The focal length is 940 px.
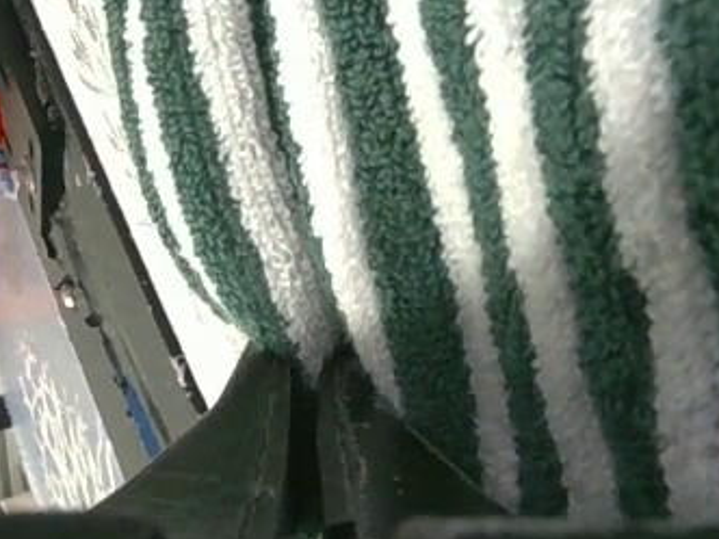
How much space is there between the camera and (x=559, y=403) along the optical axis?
9.1cm

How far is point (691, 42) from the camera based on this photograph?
0.065 metres

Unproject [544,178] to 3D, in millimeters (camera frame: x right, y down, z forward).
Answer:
(16, -8, 83)

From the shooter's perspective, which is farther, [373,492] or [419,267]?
[419,267]

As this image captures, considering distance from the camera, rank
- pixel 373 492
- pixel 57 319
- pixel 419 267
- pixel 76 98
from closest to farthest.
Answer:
pixel 373 492, pixel 419 267, pixel 76 98, pixel 57 319

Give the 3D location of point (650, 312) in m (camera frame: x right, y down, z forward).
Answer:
(0.024, 0.003, 0.078)

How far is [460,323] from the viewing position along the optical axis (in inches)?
3.99

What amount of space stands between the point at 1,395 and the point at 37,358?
30.0cm

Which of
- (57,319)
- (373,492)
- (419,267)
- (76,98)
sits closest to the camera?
(373,492)

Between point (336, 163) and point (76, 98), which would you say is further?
point (76, 98)

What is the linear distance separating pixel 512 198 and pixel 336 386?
0.038 meters

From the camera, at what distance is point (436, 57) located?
3.62 inches

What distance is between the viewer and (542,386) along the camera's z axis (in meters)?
0.093

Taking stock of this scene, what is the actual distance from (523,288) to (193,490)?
3.5 centimetres

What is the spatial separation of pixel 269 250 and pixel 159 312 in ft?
0.544

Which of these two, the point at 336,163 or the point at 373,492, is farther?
the point at 336,163

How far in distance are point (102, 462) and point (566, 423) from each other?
35.2cm

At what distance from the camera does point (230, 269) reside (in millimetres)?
130

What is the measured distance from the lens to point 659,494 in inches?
3.30

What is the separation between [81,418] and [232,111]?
0.347 metres

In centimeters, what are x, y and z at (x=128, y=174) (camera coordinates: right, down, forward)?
(-6.8, -2.8, 27.4)

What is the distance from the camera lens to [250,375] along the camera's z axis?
0.385 feet

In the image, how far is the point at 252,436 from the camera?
0.097 metres
